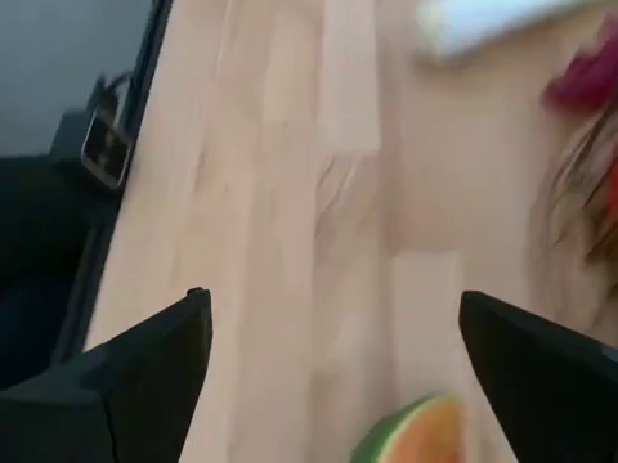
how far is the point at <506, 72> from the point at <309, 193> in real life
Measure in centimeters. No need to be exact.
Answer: Straight line: 18 centimeters.
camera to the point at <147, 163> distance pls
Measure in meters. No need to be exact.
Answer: Looks like 0.32 meters.
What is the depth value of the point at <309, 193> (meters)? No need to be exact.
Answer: 0.29 meters, roughly.
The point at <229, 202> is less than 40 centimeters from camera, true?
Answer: yes
